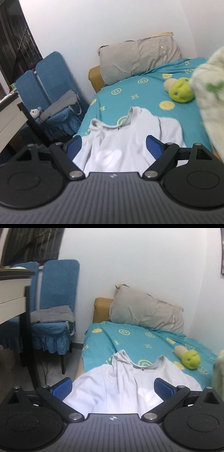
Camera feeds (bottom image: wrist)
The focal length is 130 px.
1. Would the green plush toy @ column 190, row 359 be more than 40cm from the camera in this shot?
Yes
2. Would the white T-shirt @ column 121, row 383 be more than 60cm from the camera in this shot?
No
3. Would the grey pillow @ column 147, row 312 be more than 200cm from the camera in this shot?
No
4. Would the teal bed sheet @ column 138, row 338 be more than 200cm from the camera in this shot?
No
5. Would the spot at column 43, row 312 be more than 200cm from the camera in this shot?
No
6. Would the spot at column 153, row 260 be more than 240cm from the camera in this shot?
No
